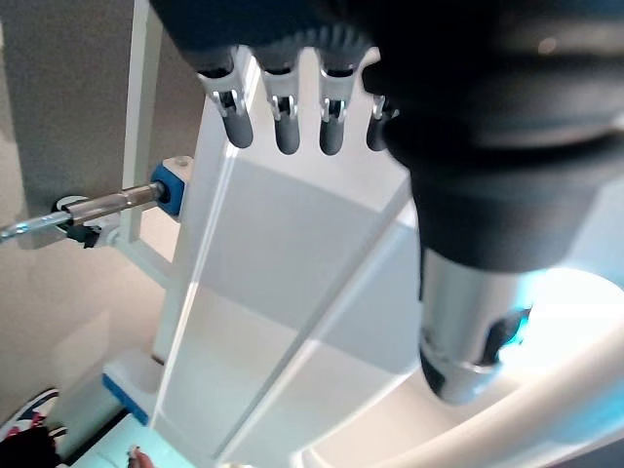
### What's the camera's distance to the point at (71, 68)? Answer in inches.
18.6 in

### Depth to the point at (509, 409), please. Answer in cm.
18.5 cm

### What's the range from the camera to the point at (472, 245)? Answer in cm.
6.1 cm

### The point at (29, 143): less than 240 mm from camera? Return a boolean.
false

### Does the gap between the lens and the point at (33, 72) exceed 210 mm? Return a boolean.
true

